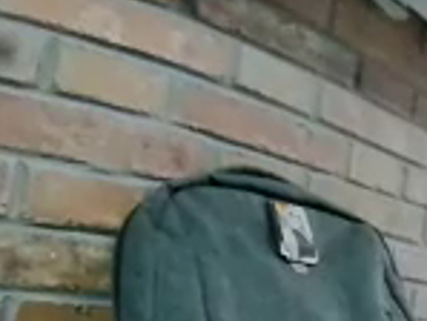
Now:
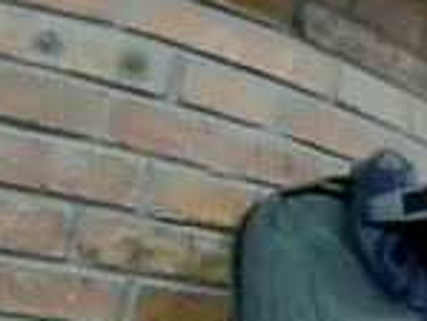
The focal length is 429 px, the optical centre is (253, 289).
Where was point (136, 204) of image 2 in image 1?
[7, 210]
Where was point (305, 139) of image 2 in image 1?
[200, 126]
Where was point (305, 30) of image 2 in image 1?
[197, 7]
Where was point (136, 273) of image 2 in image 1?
[12, 288]
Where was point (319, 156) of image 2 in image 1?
[217, 145]
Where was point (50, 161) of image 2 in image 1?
out of view
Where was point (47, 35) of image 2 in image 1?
out of view
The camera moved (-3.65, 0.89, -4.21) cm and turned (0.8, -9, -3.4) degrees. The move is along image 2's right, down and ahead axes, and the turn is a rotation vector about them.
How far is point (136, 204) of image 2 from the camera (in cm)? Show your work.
Same point in image 1: (7, 210)
Lens distortion: too large to triangulate
Estimated depth ~ 41.3 cm
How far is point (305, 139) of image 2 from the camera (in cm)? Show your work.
Same point in image 1: (200, 126)
Lens distortion: too large to triangulate
Estimated depth ~ 47.2 cm
